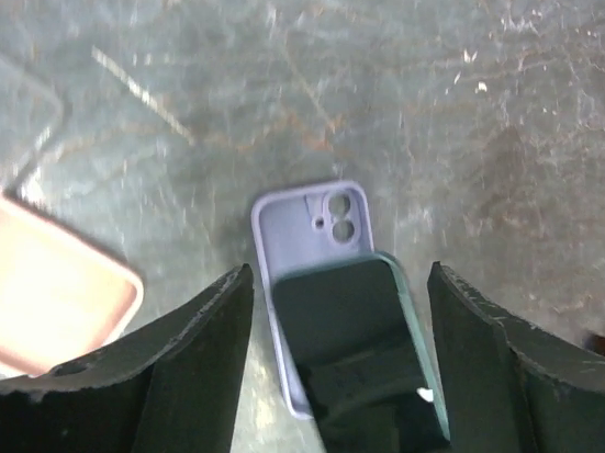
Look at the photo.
Operator: From the camera's point of view, which is nearer: pixel <484, 392> or pixel <318, 237>? Tell me briefly.
Robot: Looks like pixel <484, 392>.
Operator: From the camera's point of view, which is nearer: pixel <96, 206> or pixel <454, 182>? Tell me briefly.
Robot: Looks like pixel <96, 206>.
Operator: From the camera's point of view, which is nearer: pixel <125, 190> or pixel <430, 183>? Tell me briefly.
Robot: Looks like pixel <125, 190>.
